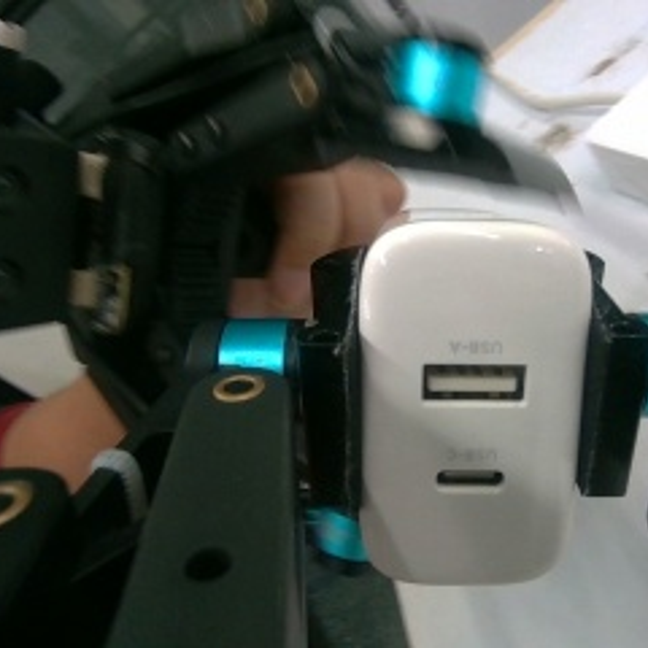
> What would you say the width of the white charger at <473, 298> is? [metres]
0.034 metres
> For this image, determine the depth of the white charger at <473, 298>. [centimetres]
8.7 centimetres
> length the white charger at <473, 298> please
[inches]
2.4 inches
